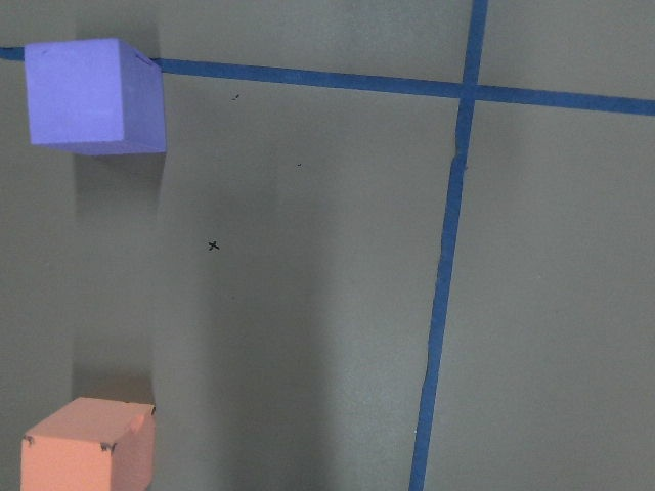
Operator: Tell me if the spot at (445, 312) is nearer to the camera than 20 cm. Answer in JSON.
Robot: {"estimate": false}
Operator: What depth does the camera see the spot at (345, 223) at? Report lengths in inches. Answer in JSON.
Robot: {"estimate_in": 13.0}
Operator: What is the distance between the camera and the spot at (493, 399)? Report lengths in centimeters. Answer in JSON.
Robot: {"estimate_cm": 33.3}
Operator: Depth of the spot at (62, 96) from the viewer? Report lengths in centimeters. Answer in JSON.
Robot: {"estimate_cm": 28.0}
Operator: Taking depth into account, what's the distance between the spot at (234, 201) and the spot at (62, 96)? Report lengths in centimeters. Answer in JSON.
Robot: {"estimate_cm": 12.1}
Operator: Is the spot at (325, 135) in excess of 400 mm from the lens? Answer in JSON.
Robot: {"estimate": false}
